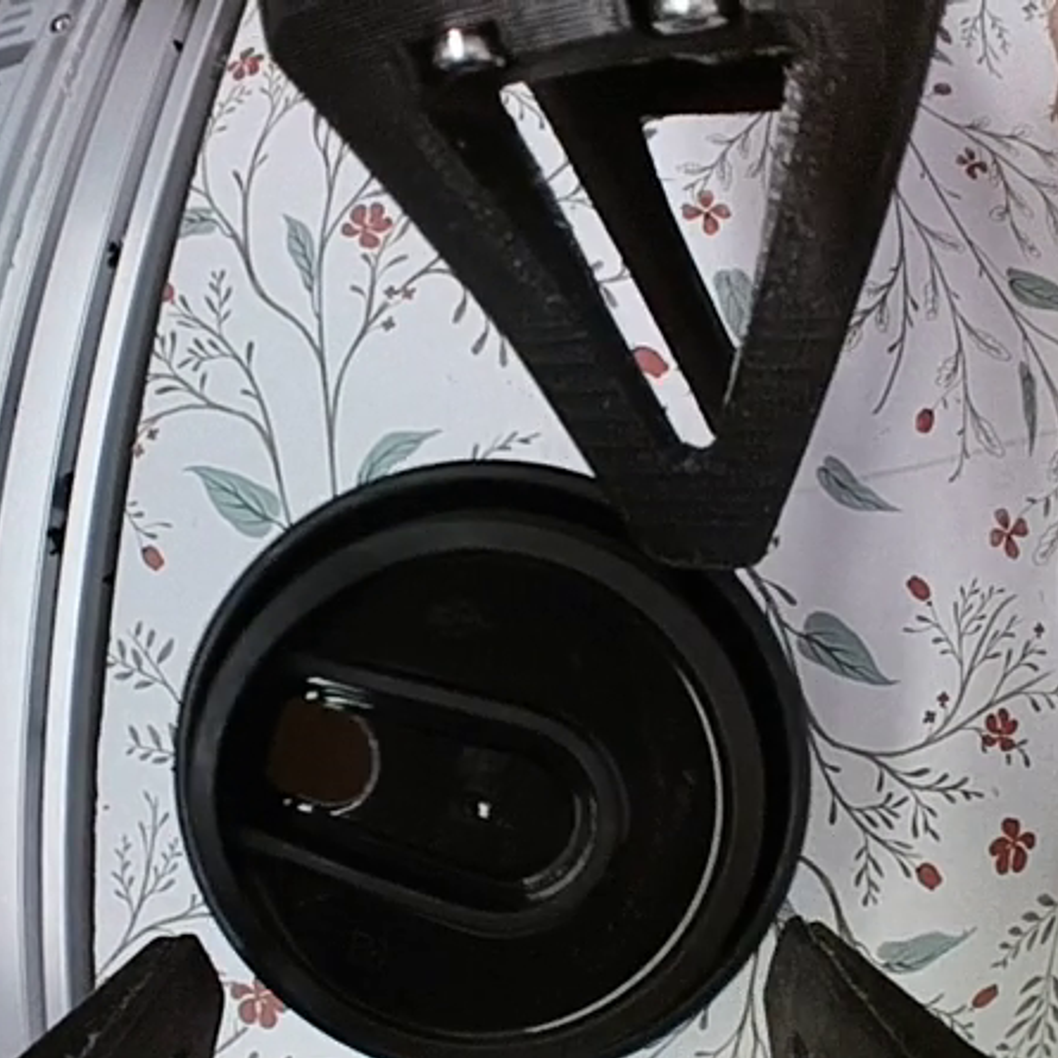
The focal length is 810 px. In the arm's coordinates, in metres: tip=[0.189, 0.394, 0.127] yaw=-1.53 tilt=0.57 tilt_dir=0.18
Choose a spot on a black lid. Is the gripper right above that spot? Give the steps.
Black lid: pixel (490, 750)
Going straight down, the gripper lands at: (496, 942)
Gap right in the image ~ -0.001 m
Gap up in the image ~ 0.029 m
Image right, in the arm's axes = (cos(yaw), sin(yaw)) = (cos(-1.53), sin(-1.53)) = (0.041, -0.999)
Image up, in the arm's axes = (-sin(yaw), cos(yaw)) = (0.999, 0.041)
Move = gap right * image right + gap up * image up = -0.001 * (0.041, -0.999) + 0.029 * (0.999, 0.041) = (0.029, 0.002) m
Goal = tip + move = (0.189, 0.394) + (0.029, 0.002) = (0.218, 0.396) m
Length of the move = sqrt(0.029**2 + 0.002**2) = 0.029 m
Lined up (within 0.02 m)? 0.029 >= 0.02, so no
